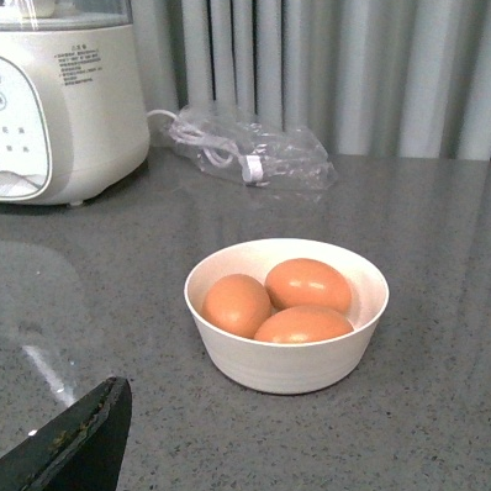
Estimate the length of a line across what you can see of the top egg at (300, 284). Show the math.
Physical size ≈ 5.4 cm
Edges: (265, 282), (349, 287)
Size in the image = sqrt((349 - 265)^2 + (287 - 282)^2) = 84 px
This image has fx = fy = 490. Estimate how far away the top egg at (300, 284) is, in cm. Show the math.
Distance from the camera = focal length * physical size / size in the image = 490 * 5.4 / 84 = 31.5 cm
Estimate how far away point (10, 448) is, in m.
0.24
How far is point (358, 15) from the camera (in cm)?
61.4
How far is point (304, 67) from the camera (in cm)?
64.0
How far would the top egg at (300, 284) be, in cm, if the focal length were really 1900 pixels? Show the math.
Distance from the camera = focal length * physical size / size in the image = 1900 * 5.4 / 84 = 122.1 cm
